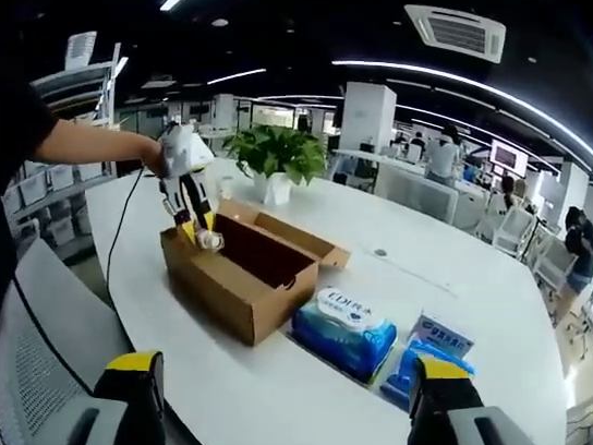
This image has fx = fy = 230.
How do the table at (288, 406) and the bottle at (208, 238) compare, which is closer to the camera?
table

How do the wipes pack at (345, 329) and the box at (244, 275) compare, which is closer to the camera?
wipes pack

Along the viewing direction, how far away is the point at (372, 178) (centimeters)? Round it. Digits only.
464

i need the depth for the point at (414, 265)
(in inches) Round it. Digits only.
23

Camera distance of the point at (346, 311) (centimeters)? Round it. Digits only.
30

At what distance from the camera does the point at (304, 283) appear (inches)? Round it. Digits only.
14

